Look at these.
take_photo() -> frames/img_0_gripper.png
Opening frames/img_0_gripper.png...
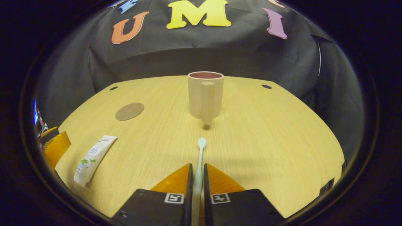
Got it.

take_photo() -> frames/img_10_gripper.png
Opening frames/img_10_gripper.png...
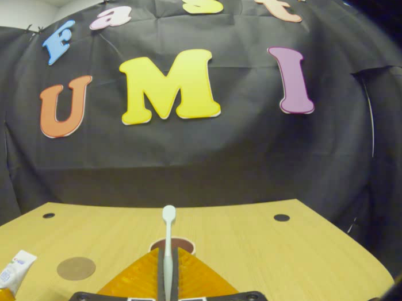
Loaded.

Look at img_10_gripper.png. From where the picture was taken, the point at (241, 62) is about sixty-two centimetres away.
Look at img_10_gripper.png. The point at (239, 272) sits twenty-eight centimetres from the camera.
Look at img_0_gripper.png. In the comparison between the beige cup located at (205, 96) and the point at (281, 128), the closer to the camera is the beige cup located at (205, 96).
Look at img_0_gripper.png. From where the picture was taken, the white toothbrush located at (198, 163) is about fourteen centimetres away.
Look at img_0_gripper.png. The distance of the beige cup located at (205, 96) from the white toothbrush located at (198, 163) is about twelve centimetres.
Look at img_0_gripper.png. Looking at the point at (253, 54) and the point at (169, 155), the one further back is the point at (253, 54).
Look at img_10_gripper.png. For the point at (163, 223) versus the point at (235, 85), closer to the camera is the point at (163, 223).
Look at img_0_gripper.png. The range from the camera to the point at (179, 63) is fifty-five centimetres.
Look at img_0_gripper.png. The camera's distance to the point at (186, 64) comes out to fifty-six centimetres.
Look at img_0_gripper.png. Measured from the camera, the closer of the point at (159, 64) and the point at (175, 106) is the point at (175, 106).
